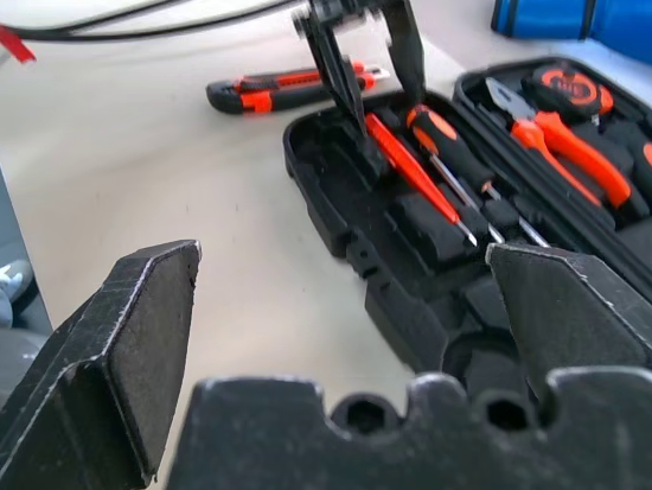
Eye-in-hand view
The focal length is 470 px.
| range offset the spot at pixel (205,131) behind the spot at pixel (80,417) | 26.6 centimetres |
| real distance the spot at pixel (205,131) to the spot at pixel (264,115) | 4.5 centimetres |
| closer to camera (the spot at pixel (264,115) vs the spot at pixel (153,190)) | the spot at pixel (153,190) |
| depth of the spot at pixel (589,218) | 27.8 centimetres |
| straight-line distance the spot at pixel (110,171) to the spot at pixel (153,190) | 3.5 centimetres |
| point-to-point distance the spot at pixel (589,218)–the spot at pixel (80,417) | 29.1 centimetres |
